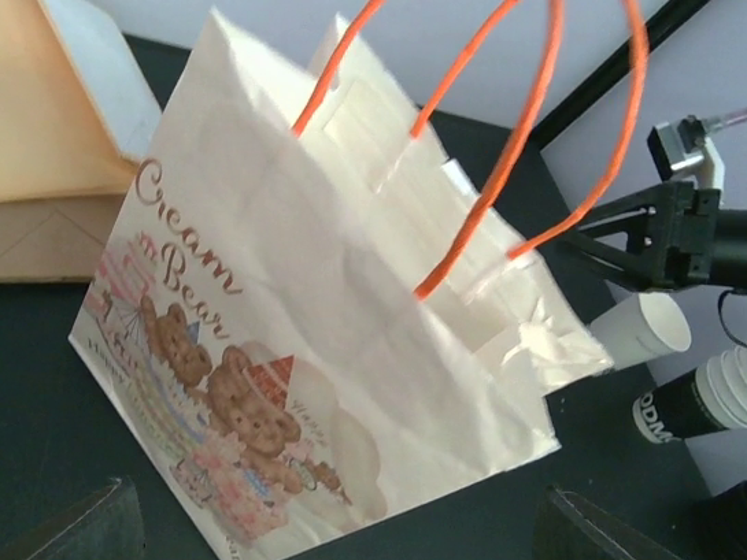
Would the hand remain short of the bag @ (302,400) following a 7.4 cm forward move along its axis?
yes
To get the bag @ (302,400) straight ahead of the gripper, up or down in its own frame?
down
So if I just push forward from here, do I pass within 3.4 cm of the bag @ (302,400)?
no
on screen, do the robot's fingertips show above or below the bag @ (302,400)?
below
